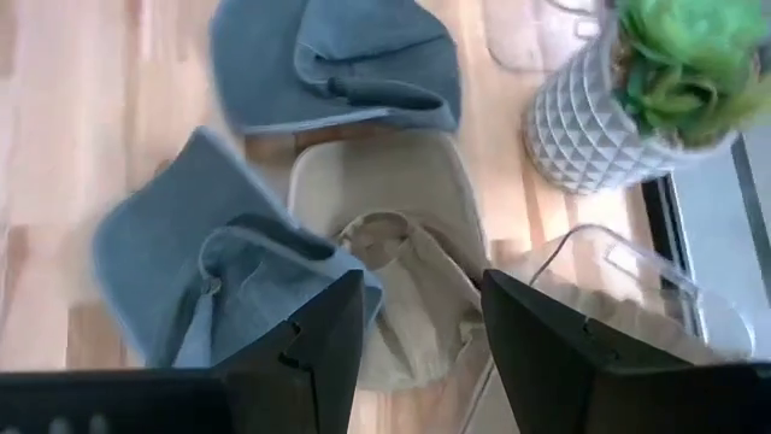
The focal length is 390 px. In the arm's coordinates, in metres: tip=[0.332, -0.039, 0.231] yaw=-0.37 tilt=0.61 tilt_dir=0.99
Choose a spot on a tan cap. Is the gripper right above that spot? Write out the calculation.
Tan cap: at (404, 229)
Going straight down, the gripper lands at: (363, 302)
Offset right in the picture ≈ 0.031 m
Offset up in the picture ≈ 0.060 m
Picture right, in the arm's axes = (cos(yaw), sin(yaw)) = (cos(-0.37), sin(-0.37)) = (0.932, -0.362)
Picture up, in the arm's axes = (-sin(yaw), cos(yaw)) = (0.362, 0.932)
Move = offset right * picture right + offset up * picture up = 0.031 * (0.932, -0.362) + 0.060 * (0.362, 0.932) = (0.051, 0.045) m
Goal = tip + move = (0.332, -0.039) + (0.051, 0.045) = (0.383, 0.006) m
Length of the move = sqrt(0.051^2 + 0.045^2) = 0.068 m
Lined up (within 0.02 m)? 0.068 >= 0.02, so no
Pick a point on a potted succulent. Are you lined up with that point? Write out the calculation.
Potted succulent: at (627, 98)
Going straight down, the gripper lands at: (363, 302)
Offset right in the picture ≈ 0.176 m
Offset up in the picture ≈ 0.142 m
Picture right, in the arm's axes = (cos(yaw), sin(yaw)) = (cos(-0.37), sin(-0.37)) = (0.932, -0.362)
Picture up, in the arm's axes = (-sin(yaw), cos(yaw)) = (0.362, 0.932)
Move = offset right * picture right + offset up * picture up = 0.176 * (0.932, -0.362) + 0.142 * (0.362, 0.932) = (0.215, 0.069) m
Goal = tip + move = (0.332, -0.039) + (0.215, 0.069) = (0.547, 0.030) m
Length of the move = sqrt(0.215^2 + 0.069^2) = 0.226 m
Lined up (within 0.02 m)? 0.226 >= 0.02, so no
